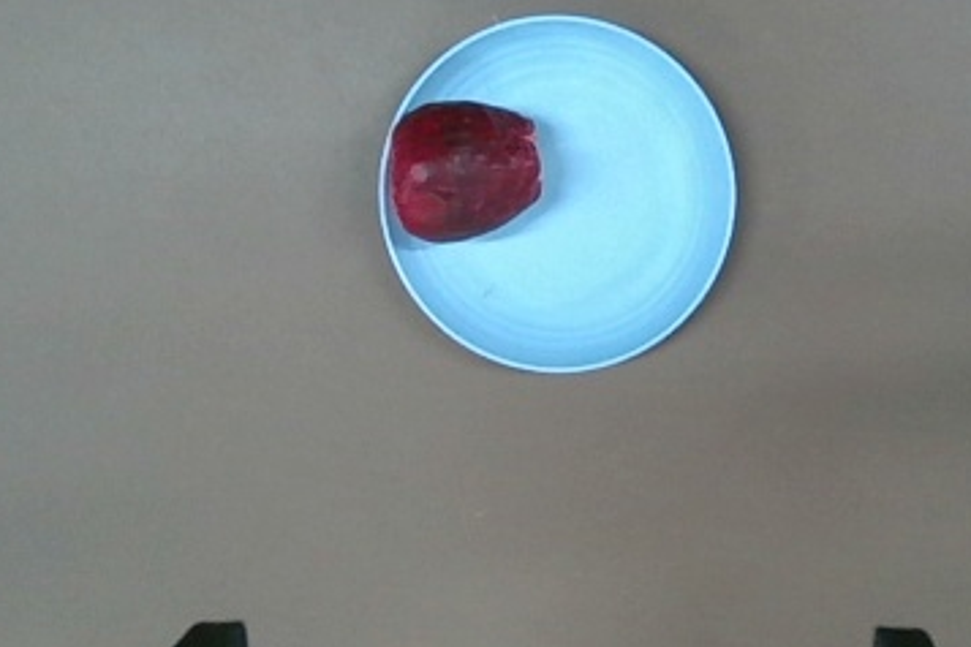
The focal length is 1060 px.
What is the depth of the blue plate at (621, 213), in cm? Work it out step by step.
Actual size ≈ 19.8 cm
Edges: (557, 17), (557, 371)
Size in the image = 371 − 17 = 354 px
Depth = focal length × actual size / size in the image = 1060 × 19.8 / 354 = 59.3 cm
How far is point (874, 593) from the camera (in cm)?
64.6
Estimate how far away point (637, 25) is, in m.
0.599
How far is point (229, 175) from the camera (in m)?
0.612
